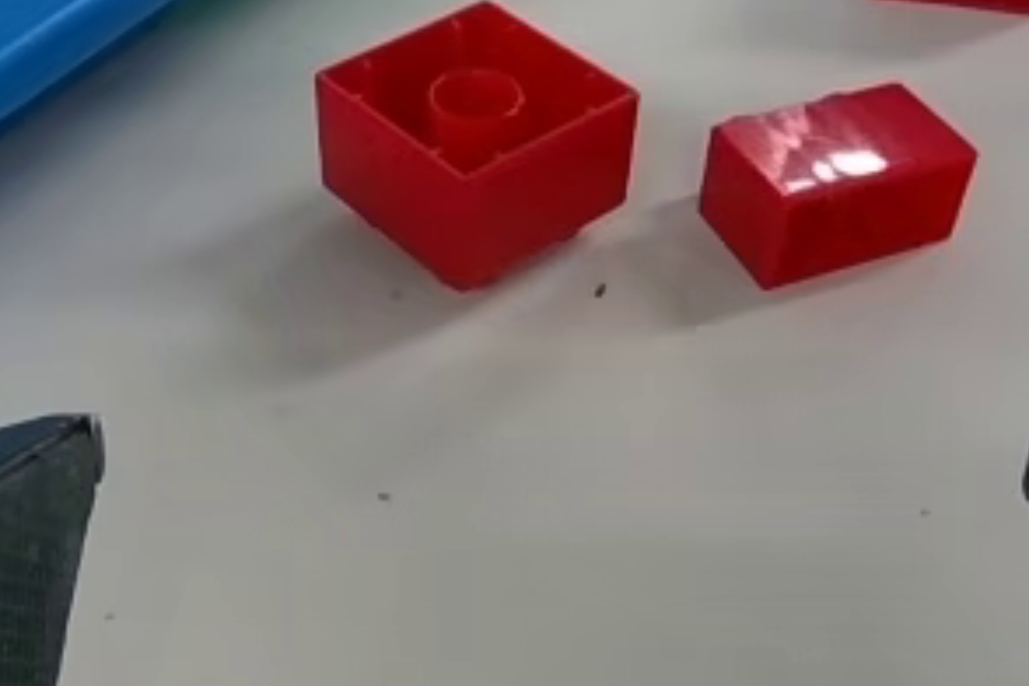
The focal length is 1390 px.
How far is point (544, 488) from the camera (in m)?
0.171
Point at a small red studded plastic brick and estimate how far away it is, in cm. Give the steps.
Position in the image: (477, 138)
Edges: (348, 206), (611, 74)
Span in pixels = √((611 - 348)² + (206 - 74)²) = 294 px
Physical span ≈ 4.1 cm
Depth = focal length × physical span / span in pixels = 1390 × 4.1 / 294 = 19.4 cm
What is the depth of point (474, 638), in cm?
15.4
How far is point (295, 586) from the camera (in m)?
0.160
